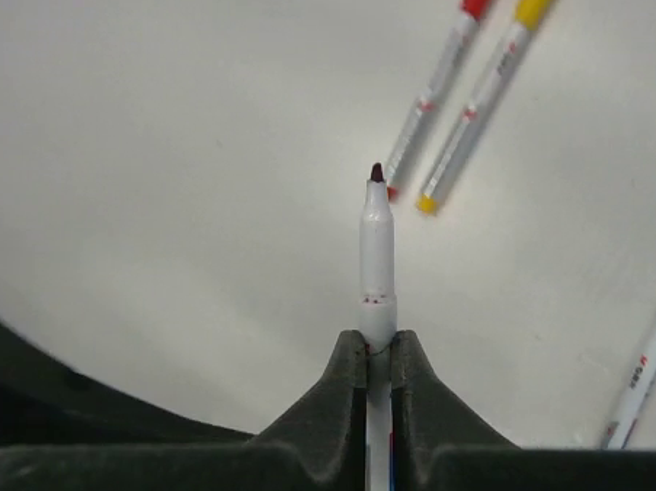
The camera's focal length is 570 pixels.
| range to the spot at (x=527, y=57) | 0.273 m |
| the spot at (x=150, y=21) → the spot at (x=549, y=188) length | 0.278 m |
| the spot at (x=150, y=21) distance from viewpoint | 0.390 m |
